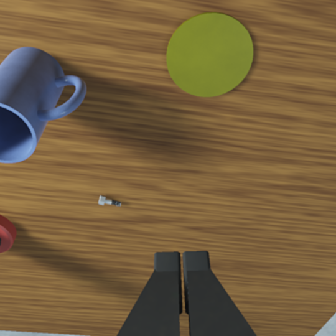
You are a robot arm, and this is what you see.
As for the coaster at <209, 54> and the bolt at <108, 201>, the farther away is the bolt.
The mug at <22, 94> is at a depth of 30.1cm.
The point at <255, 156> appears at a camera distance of 46.1cm.
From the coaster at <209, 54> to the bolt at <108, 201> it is 25.3cm.
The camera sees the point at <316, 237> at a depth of 57.4cm.
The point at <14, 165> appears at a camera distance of 46.9cm.
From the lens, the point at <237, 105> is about 41.1cm away.
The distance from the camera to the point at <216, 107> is 41.3cm.
